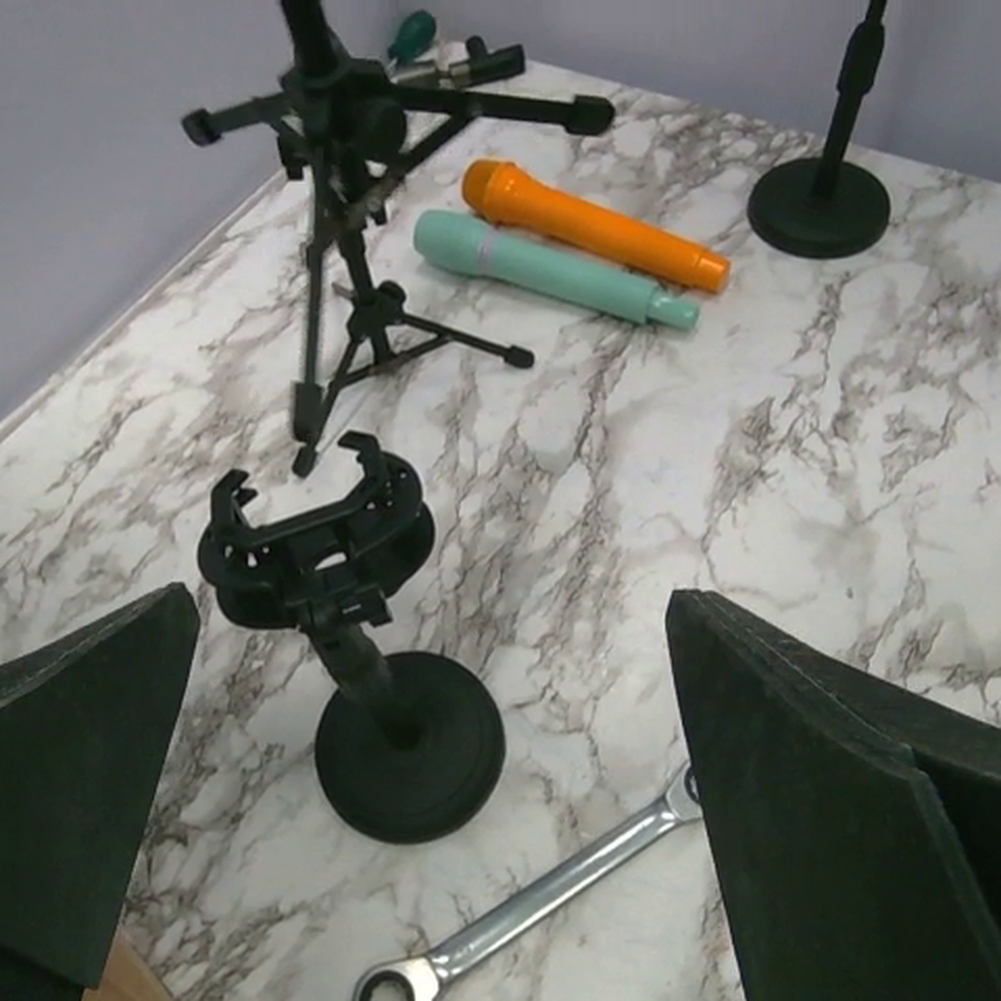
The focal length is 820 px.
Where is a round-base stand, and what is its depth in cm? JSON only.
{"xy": [411, 793], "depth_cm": 45.0}
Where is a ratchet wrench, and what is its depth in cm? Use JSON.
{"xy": [480, 933], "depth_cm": 41.7}
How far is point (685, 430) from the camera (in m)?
0.573
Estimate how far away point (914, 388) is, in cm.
57.0
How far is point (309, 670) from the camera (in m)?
0.512
